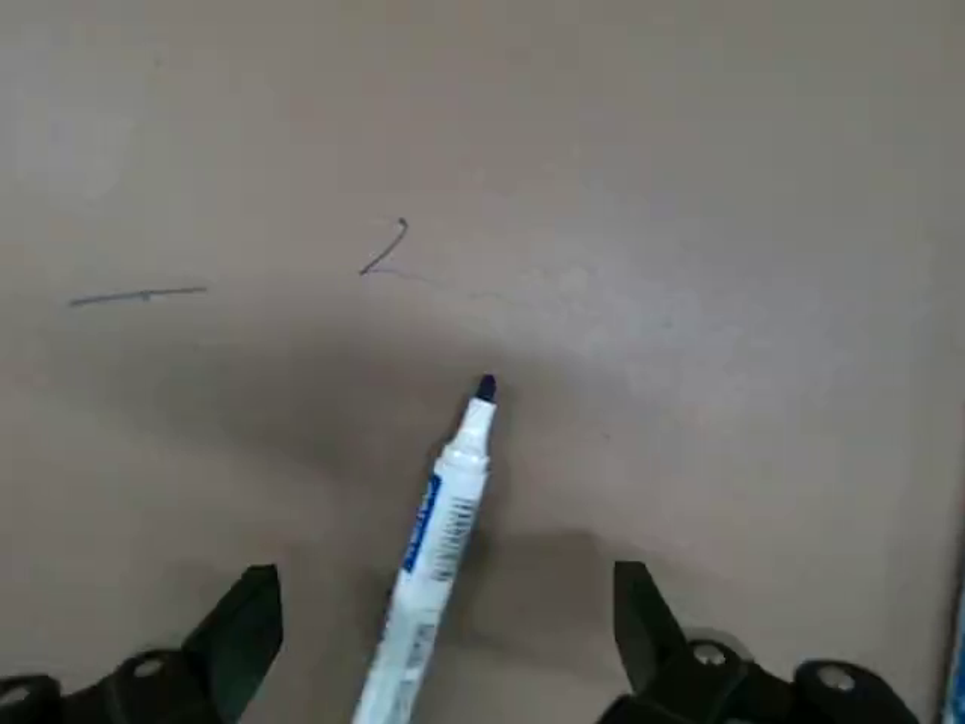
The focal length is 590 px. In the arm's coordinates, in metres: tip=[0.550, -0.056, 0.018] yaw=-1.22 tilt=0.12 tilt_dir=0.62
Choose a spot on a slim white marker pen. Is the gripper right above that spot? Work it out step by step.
Slim white marker pen: at (430, 579)
Where the gripper would land: (454, 561)
Offset right in the picture: about -0.006 m
Offset up in the picture: about -0.005 m
Picture right, in the arm's axes = (cos(yaw), sin(yaw)) = (cos(-1.22), sin(-1.22)) = (0.344, -0.939)
Picture up, in the arm's axes = (-sin(yaw), cos(yaw)) = (0.939, 0.344)
Move = offset right * picture right + offset up * picture up = -0.006 * (0.344, -0.939) + (-0.005) * (0.939, 0.344) = (-0.007, 0.004) m
Target = tip + move = (0.550, -0.056) + (-0.007, 0.004) = (0.543, -0.052) m
Length of the move = sqrt((-0.007)^2 + 0.004^2) = 0.008 m
Lined up (within 0.02 m)? 0.008 < 0.02, so yes
